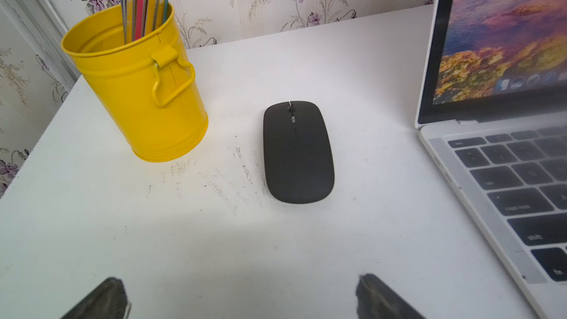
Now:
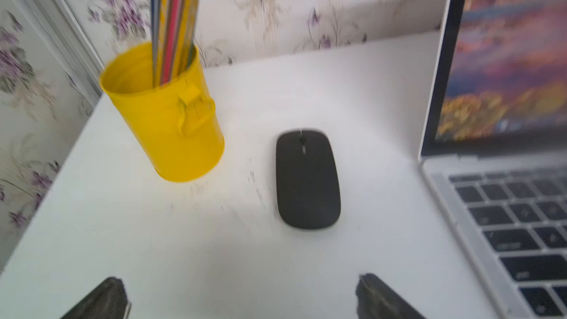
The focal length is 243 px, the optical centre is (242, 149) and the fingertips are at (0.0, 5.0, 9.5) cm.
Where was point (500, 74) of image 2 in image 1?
[501, 24]
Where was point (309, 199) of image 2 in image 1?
[300, 172]
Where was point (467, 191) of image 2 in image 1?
[470, 154]
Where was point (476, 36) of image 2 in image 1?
out of view
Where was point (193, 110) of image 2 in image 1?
[169, 74]
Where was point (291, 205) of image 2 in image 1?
[280, 179]
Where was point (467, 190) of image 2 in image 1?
[470, 153]
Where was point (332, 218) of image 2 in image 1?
[325, 191]
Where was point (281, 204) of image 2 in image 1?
[270, 179]
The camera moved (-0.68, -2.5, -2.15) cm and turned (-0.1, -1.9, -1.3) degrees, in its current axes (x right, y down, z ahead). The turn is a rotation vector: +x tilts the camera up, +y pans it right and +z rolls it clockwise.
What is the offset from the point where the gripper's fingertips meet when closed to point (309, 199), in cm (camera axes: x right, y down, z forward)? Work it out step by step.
Match in image 1: (300, 172)
Lens distortion: small
With the camera's turn undone = (300, 172) rotated by (0.1, 1.9, 1.3) degrees = (308, 173)
Shift in y = 173 - 199 = -26 px
Pixels from centre = 173 - 149 = 24 px
Depth = (focal length * move down - pixels from centre * move ahead) / shift = (243 * (-2.5) - 24 * (-2.15)) / (-26) = (-607.5 - (-51.6)) / (-26) = -555.9 / (-26) = 21.4 cm
Right of the camera ≈ 6.0 cm
Down from the camera ≈ 4.2 cm
From the fingertips = (right, down, depth) - fingertips = (6.0, 4.2, 21.4) - (0.0, 5.0, 9.5) = (6.0, -0.8, 11.9) cm
Is that point where the fingertips would close? no
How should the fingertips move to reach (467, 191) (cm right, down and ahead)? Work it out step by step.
Match in image 1: (470, 154)
Lens distortion: small, but non-square pixels can throw off triangulation
Estimated depth ≈ 20.4 cm
Right of the camera ≈ 19.1 cm
Down from the camera ≈ 3.3 cm
From the fingertips = (right, down, depth) - fingertips = (19.1, 3.3, 20.4) - (0.0, 5.0, 9.5) = (19.1, -1.7, 10.9) cm
Is that point where the fingertips would close? no
